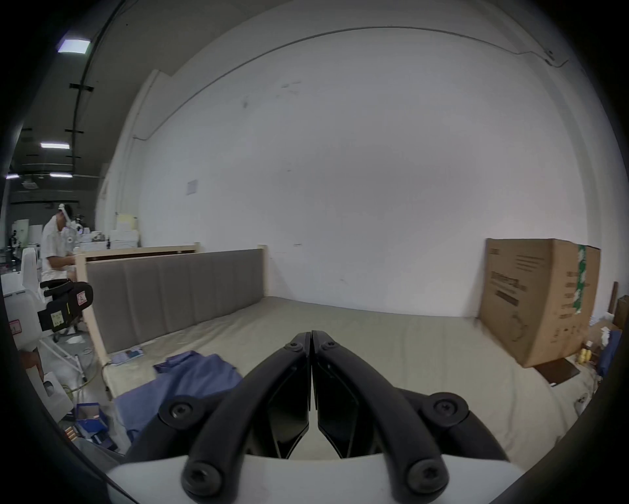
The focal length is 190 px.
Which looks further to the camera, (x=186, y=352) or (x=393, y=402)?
(x=186, y=352)

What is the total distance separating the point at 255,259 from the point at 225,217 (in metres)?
0.61

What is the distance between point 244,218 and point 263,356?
3.750ft

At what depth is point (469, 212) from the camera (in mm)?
853

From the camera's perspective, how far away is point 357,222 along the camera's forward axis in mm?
1126

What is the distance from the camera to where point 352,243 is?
3.767 ft

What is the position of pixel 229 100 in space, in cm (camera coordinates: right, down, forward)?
(-96.2, -171.0, 149.7)

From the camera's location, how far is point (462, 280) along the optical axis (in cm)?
89.6

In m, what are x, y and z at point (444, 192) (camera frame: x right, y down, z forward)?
(0.778, -0.361, 0.909)

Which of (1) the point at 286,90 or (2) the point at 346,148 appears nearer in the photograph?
(2) the point at 346,148

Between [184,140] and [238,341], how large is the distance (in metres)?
2.60

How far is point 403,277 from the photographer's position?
103.9 centimetres

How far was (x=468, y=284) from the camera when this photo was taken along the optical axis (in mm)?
880

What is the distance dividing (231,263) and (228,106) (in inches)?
71.16

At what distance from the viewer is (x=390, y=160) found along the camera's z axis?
101.5 cm

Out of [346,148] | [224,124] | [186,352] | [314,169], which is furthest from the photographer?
[224,124]

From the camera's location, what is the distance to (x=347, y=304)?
117.7cm

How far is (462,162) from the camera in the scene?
0.84 metres

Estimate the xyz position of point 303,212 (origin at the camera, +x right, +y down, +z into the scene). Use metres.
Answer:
(-0.079, -0.272, 1.256)

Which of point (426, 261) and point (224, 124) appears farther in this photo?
point (224, 124)

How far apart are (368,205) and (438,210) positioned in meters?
0.44

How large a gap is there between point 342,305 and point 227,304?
729 mm

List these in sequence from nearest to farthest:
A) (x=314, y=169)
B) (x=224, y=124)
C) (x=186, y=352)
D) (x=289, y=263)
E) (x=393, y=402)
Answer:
(x=393, y=402) < (x=186, y=352) < (x=314, y=169) < (x=289, y=263) < (x=224, y=124)
